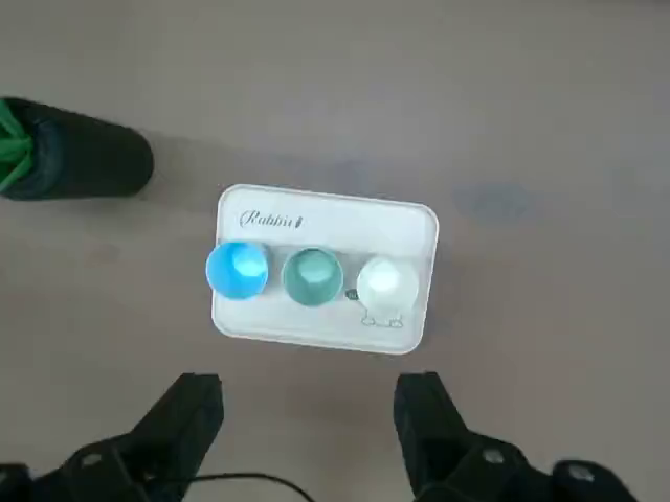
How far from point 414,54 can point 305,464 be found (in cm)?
62.3

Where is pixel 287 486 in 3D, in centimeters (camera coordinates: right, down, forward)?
(-8.1, 37.0, 64.2)

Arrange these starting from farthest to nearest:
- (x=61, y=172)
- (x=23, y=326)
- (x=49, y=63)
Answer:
(x=23, y=326) > (x=49, y=63) > (x=61, y=172)

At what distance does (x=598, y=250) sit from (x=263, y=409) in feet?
1.788

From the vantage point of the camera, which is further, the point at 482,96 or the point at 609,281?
the point at 609,281

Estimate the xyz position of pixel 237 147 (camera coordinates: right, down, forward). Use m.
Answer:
(-0.138, -0.147, 0.551)

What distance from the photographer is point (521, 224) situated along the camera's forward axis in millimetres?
567

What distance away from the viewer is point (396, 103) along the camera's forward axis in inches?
21.23

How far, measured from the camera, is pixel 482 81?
0.533 metres

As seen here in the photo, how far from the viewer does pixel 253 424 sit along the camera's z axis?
0.623 m

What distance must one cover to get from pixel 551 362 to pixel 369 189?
0.376m

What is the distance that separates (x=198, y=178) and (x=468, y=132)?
0.374 m

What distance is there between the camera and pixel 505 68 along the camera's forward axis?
530mm

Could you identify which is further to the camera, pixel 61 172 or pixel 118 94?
pixel 118 94

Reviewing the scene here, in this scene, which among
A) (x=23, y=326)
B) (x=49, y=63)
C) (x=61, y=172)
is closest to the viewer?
(x=61, y=172)

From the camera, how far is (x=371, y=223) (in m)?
0.567

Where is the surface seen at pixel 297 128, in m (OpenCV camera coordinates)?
(-0.055, -0.172, 0.546)

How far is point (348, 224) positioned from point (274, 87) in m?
0.208

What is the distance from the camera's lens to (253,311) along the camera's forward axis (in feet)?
1.936

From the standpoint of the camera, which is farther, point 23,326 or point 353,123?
point 23,326

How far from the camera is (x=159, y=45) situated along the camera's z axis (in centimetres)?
52.8

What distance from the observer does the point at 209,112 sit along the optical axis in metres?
0.543

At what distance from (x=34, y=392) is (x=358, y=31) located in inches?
27.97
